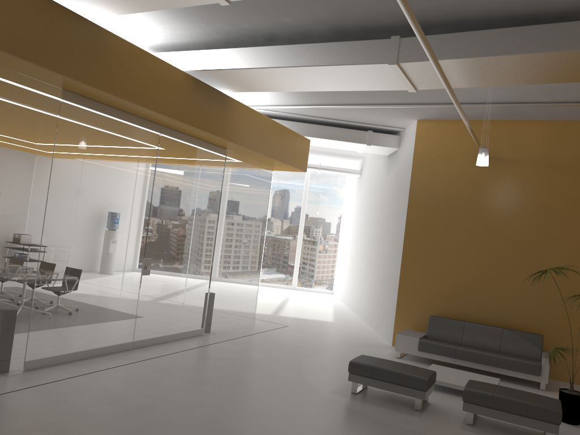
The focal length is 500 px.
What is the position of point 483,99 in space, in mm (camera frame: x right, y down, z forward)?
(3178, -1935, 8229)

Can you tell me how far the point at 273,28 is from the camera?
21.0 feet

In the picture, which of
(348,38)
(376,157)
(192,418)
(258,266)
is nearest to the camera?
(192,418)

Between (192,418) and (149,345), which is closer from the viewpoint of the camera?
(192,418)

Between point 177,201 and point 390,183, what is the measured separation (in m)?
5.53

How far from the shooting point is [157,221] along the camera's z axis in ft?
24.6

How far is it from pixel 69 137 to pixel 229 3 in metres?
2.58

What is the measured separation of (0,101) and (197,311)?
4.62 metres

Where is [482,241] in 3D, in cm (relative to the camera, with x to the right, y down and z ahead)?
(355, 44, 928)

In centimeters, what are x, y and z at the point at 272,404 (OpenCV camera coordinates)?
(-20, 210, 564)

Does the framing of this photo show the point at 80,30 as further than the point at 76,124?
No

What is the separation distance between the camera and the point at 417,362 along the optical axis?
28.3 ft

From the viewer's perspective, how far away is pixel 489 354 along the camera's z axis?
26.5 feet

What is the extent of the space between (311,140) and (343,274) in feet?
20.3

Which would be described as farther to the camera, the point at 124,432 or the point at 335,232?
the point at 335,232

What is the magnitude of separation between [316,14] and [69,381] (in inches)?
198

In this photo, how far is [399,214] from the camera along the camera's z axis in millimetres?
10465

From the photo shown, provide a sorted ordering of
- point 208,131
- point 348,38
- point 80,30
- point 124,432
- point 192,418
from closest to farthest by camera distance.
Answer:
point 124,432, point 192,418, point 80,30, point 348,38, point 208,131

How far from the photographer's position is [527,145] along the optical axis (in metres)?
9.08

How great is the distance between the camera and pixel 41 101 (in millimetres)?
5618

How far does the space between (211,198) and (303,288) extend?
387 inches

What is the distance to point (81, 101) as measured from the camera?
610cm

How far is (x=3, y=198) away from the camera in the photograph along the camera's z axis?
5336 millimetres
